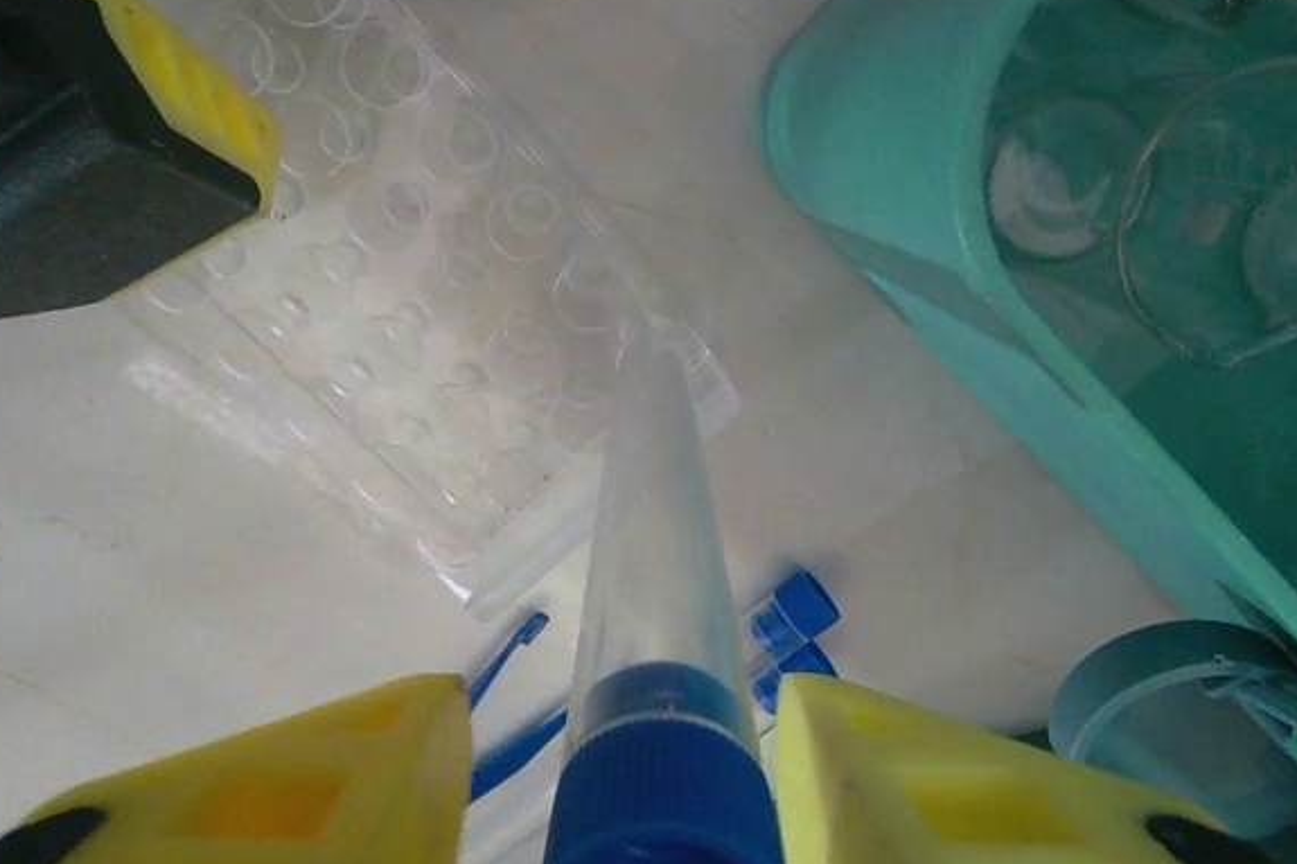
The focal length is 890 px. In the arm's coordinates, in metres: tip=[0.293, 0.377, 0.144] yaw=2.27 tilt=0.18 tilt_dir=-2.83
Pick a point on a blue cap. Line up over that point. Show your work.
Blue cap: pixel (664, 844)
Spot straight below the gripper: (624, 716)
Gap right in the picture: about 0.001 m
Gap up in the picture: about 0.006 m, ignoring height (the point only appears below the landing spot because of the viewpoint)
Picture right, in the arm's axes = (cos(yaw), sin(yaw)) = (cos(2.27), sin(2.27)) = (-0.644, 0.765)
Picture up, in the arm's axes = (-sin(yaw), cos(yaw)) = (-0.765, -0.644)
Move = gap right * picture right + gap up * picture up = 0.001 * (-0.644, 0.765) + 0.006 * (-0.765, -0.644) = (-0.005, -0.003) m
Goal = tip + move = (0.293, 0.377) + (-0.005, -0.003) = (0.288, 0.374) m
Distance to move = sqrt((-0.005)^2 + (-0.003)^2) = 0.006 m
Lined up before moving (within 0.02 m)? 0.006 < 0.02, so yes
